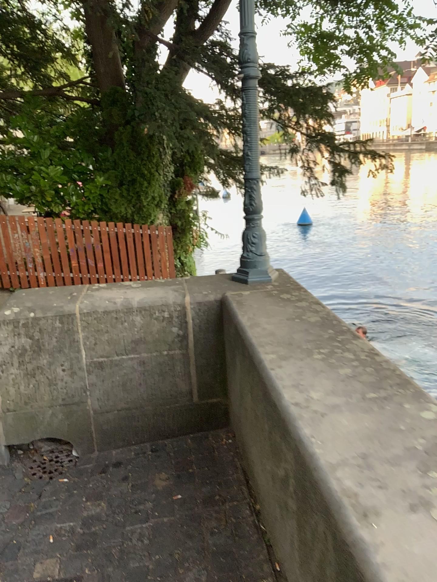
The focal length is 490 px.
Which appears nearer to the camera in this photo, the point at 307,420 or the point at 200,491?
the point at 307,420

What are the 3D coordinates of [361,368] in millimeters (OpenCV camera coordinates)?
(463, 257, 1579)

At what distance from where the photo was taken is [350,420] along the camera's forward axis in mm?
1302

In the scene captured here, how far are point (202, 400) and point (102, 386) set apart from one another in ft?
1.78

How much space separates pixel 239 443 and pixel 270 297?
0.71 meters

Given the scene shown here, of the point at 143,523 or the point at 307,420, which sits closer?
the point at 307,420

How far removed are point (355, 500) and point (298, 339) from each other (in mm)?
881

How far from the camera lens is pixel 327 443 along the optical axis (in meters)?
1.21

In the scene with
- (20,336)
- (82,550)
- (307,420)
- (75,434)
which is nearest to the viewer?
(307,420)

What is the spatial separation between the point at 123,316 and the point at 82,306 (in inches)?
8.2

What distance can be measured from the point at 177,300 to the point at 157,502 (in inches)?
37.8

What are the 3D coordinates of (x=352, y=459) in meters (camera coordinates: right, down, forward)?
(0.31, 0.40, 1.14)

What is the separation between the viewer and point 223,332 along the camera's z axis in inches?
98.2

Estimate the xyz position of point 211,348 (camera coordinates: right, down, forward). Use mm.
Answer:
(-41, 311, 2578)

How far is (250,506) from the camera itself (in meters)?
2.08

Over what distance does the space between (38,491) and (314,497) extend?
5.58 ft

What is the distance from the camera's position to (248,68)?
8.22 ft

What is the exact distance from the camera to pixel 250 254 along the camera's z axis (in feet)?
8.72

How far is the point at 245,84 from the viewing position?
2490mm

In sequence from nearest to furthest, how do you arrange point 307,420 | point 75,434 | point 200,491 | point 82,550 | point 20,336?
point 307,420 < point 82,550 < point 200,491 < point 20,336 < point 75,434

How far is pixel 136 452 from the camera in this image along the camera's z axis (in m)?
2.57

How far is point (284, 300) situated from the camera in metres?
2.31

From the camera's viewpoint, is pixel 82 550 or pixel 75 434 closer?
pixel 82 550
